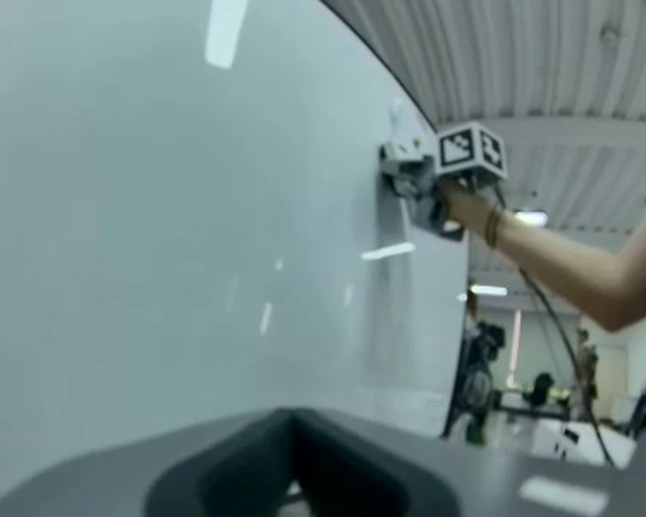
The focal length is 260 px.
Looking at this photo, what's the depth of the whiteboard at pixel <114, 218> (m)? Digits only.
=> 0.185
